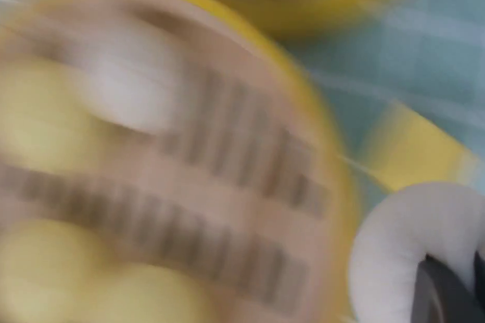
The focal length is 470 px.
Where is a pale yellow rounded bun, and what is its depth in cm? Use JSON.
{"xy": [37, 125], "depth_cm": 24.9}
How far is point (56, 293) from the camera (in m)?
0.24
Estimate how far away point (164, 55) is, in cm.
23.4
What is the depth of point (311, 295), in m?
0.24
